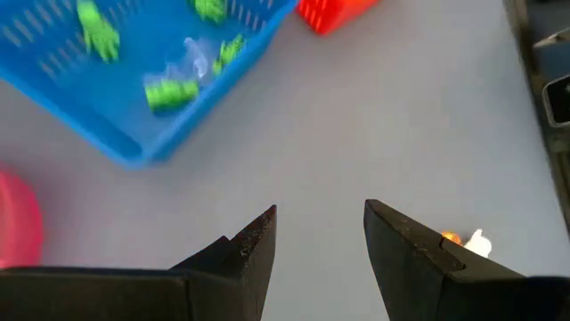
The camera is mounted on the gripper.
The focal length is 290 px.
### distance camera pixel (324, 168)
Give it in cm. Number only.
21.7

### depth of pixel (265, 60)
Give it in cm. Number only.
22.9

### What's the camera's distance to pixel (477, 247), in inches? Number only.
8.4

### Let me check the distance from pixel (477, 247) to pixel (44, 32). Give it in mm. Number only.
321

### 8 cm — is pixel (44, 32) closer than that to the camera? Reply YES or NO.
NO

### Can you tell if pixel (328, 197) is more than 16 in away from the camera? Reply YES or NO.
NO

